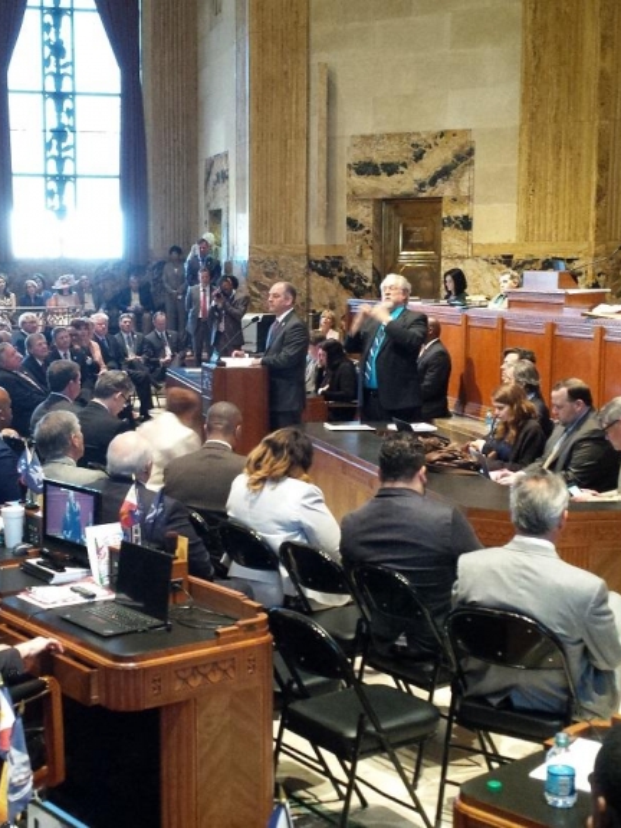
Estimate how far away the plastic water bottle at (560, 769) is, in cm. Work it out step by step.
Endpoints: (560, 731), (560, 808)
Physical size ≈ 16.5 cm
Size in pixels = 808 - 731 = 77 px
Focal length ≈ 1260 px
Depth = focal length * physical size / size in pixels = 1260 * 16.5 / 77 = 270.0 cm
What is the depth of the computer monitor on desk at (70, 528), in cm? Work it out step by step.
Endpoints: (71, 484), (71, 564)
Physical size ≈ 30.1 cm
Size in pixels = 564 - 484 = 80 px
Depth = focal length * physical size / size in pixels = 1260 * 30.1 / 80 = 474.1 cm
